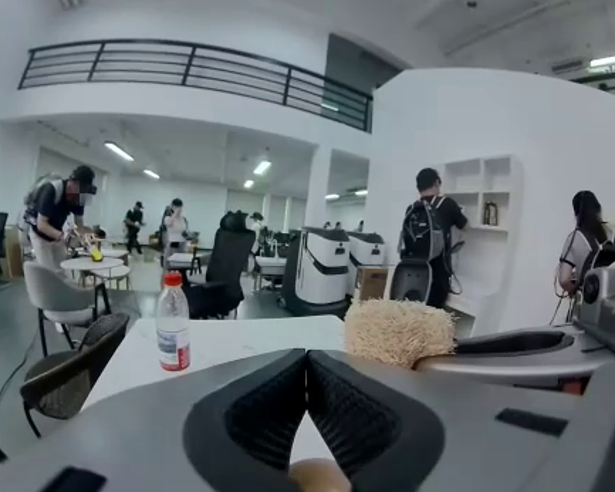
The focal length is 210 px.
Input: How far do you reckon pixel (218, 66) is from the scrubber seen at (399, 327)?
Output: 3.82 m.
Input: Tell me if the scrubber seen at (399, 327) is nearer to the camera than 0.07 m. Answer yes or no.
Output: No.
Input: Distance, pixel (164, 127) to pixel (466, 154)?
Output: 4.27 m.
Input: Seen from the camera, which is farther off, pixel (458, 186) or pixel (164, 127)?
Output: Pixel (164, 127).
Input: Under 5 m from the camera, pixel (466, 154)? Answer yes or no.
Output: Yes.
